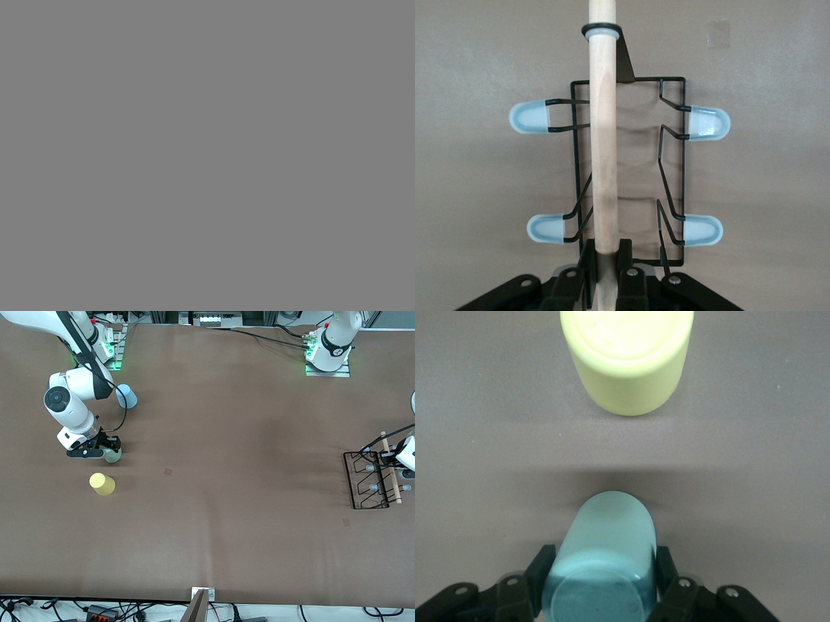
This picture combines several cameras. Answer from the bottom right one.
distance from camera to the table at pixel (726, 466)? Report lengths in inches. Round it. Answer in a sentence.
Answer: The z-distance from the camera to the table at pixel (726, 466) is 7 inches.
Ranking the point at (811, 344) and the yellow cup at pixel (627, 360) by distance from the camera, which comes out farther? Answer in a sentence.
Answer: Of the point at (811, 344) and the yellow cup at pixel (627, 360), the one farther from the camera is the point at (811, 344).
From the camera, how far is the point at (494, 325)? Report lengths in inches. Round it. Answer in a sentence.
Answer: Relative to the camera, the point at (494, 325) sits at a depth of 7 inches.
